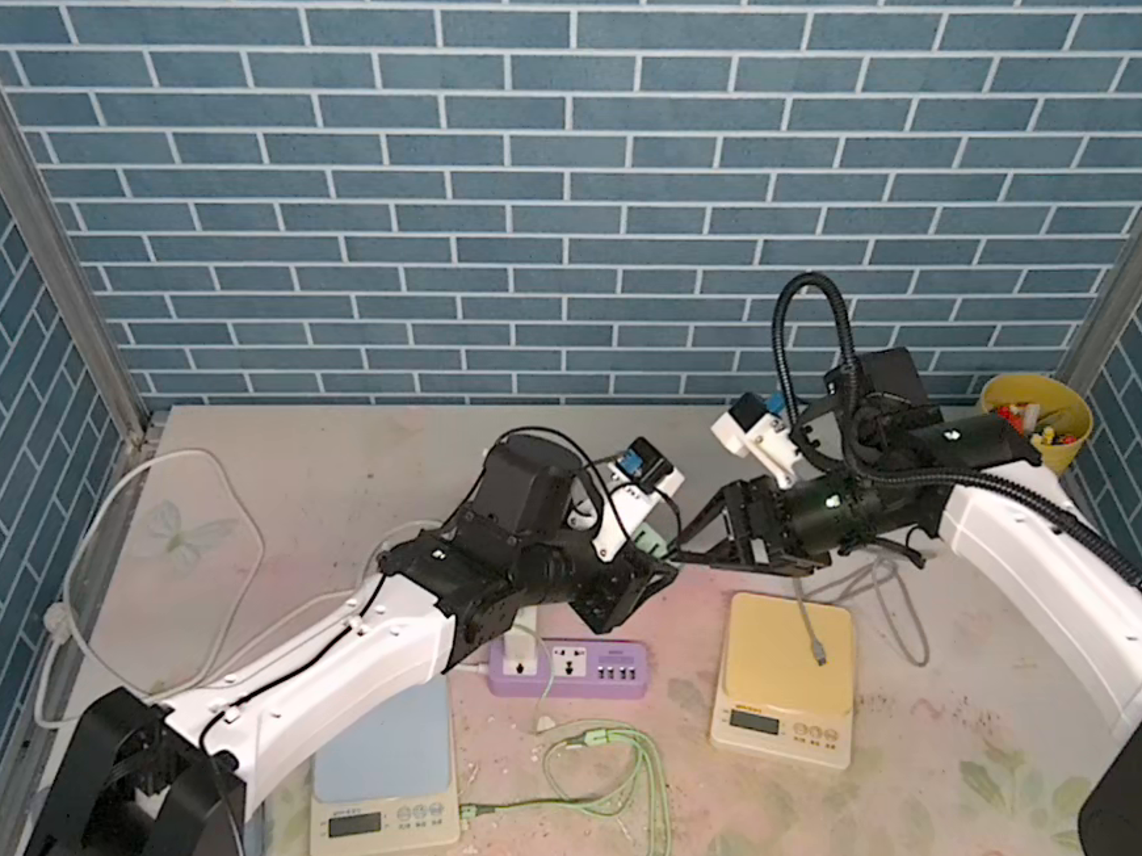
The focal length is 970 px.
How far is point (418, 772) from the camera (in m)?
0.907
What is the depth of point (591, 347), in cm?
118.8
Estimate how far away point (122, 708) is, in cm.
47.5
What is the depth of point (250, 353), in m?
1.199
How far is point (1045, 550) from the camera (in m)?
0.556
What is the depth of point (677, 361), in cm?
119.9
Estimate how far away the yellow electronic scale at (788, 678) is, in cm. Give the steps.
Actual size ≈ 13.2 cm
Edges: (722, 669), (855, 687)
Size in the image = √((855 − 722)² + (687 − 669)²) = 134 px
Distance = focal length × actual size / size in the image = 970 × 13.2 / 134 = 95.6 cm
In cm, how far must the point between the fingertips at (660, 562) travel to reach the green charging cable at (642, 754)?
21.4
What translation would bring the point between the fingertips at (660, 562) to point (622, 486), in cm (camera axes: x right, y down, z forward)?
-4.0, -6.4, -11.1
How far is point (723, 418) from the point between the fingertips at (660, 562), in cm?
13.6
